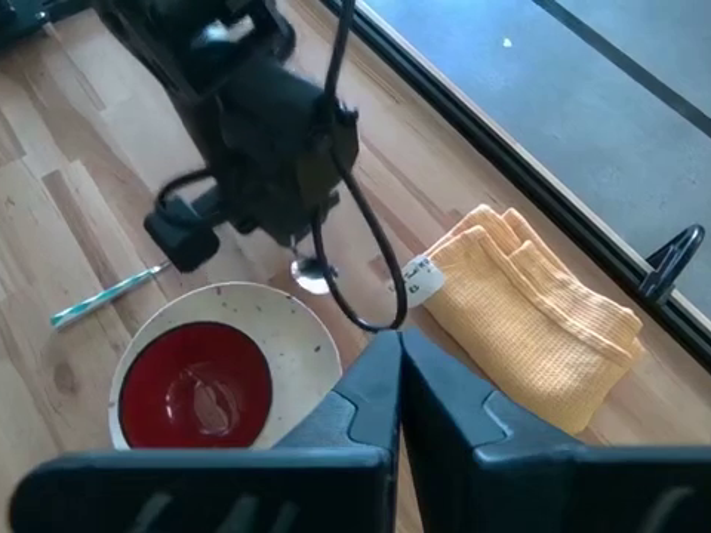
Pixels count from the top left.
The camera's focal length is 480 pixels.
Query: distance camera the surface at [673, 279]
Measure in cm. Roughly is fine. Number only.
Result: 44
Query: the surface at [296, 360] vs the surface at [242, 136], which is further away
Result: surface at [296, 360]
Query: How far is the surface at [242, 136] away from the surface at [296, 360]? Measure in cm. Roughly is fine. Number only.
Result: 22
